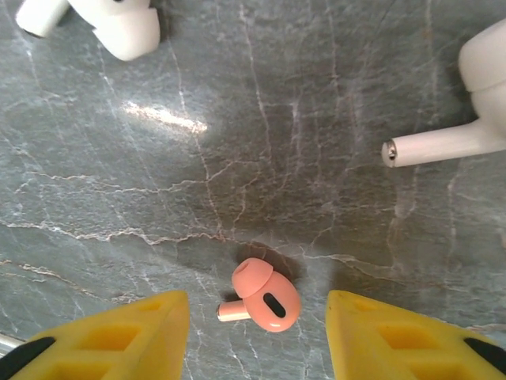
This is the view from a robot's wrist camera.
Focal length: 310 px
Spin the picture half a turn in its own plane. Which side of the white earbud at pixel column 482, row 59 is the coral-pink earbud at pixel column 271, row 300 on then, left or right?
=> Right.
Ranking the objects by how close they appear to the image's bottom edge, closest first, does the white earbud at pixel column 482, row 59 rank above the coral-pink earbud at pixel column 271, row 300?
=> No.
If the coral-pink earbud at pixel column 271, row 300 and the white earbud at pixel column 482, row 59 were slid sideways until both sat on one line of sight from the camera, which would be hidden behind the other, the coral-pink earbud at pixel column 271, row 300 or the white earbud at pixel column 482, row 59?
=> The coral-pink earbud.
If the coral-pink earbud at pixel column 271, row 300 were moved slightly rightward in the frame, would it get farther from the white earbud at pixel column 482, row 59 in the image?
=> No.
